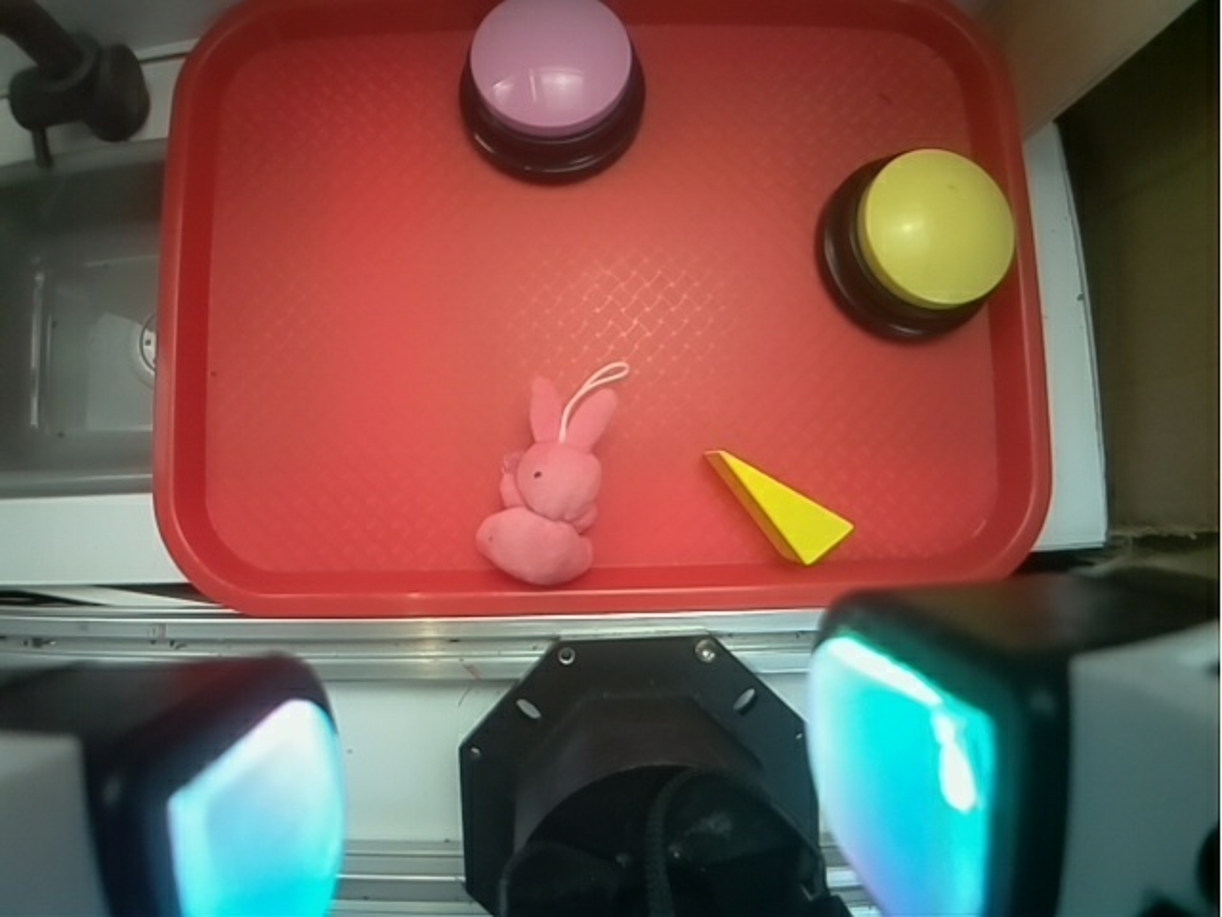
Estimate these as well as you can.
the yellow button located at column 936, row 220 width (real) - 7 cm
